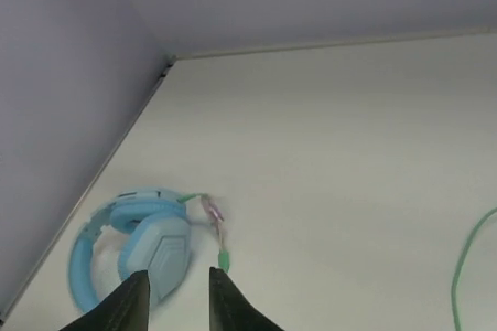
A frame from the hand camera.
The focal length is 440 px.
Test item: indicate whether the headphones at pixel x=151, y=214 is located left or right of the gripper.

Left

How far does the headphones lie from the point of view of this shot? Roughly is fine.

59 cm

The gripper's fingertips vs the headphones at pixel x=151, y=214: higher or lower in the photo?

Lower

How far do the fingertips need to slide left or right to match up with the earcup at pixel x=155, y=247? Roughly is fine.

Left by 4 cm

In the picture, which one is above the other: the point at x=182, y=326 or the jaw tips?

The jaw tips

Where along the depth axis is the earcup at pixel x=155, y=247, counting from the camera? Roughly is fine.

53 cm

